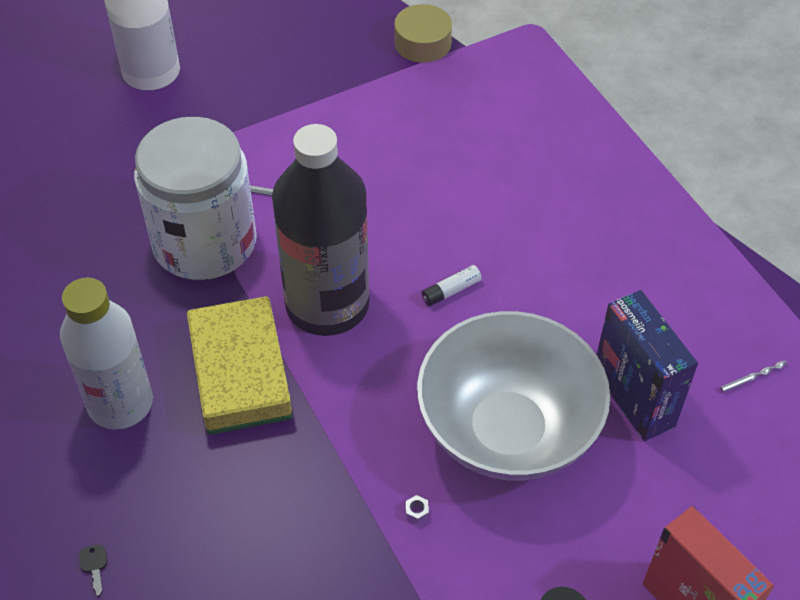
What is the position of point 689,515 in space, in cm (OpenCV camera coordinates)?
(18.8, 14.0, 81.5)

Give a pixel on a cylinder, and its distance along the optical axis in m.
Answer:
(423, 33), 1.179 m

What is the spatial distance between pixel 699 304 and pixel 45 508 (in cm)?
53.5

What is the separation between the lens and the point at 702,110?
2.107 meters

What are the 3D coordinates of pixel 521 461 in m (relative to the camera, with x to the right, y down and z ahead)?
(0.090, 0.120, 0.934)

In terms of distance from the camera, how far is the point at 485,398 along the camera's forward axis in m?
0.967

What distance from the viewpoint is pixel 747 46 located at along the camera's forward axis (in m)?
2.200

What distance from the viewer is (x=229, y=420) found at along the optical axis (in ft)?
3.088

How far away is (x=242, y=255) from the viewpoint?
1.034m

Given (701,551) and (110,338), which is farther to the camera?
(110,338)

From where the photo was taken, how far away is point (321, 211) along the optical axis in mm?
894

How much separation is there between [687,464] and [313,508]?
280 millimetres

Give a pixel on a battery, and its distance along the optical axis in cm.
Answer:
[451,285], 102.0 cm

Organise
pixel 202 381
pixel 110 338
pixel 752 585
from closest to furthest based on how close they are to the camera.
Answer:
1. pixel 752 585
2. pixel 110 338
3. pixel 202 381

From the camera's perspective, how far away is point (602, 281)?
103.9cm

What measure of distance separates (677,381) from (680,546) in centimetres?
13.4

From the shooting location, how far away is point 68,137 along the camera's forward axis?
1.135m

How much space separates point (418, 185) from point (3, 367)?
0.379 metres
